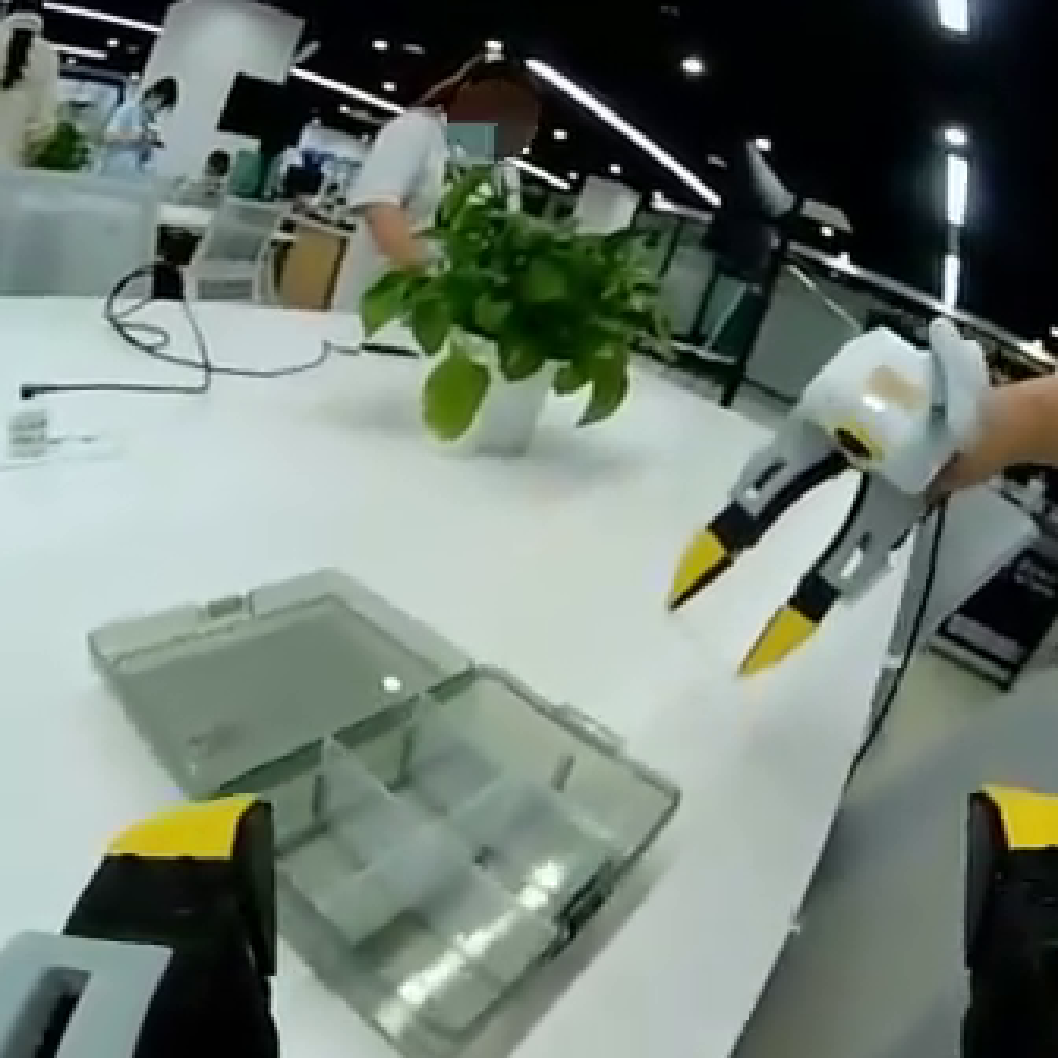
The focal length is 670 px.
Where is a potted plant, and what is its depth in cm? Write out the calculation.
Location: (530, 310)
Edges: (431, 427), (586, 236)
Apparent size = sqrt((586 - 431)^2 + (427 - 236)^2) = 246 px
Actual size ≈ 27.0 cm
Depth = focal length * actual size / apparent size = 670 * 27.0 / 246 = 73.5 cm
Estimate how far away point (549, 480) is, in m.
0.770
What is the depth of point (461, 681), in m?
0.307
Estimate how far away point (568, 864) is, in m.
0.271
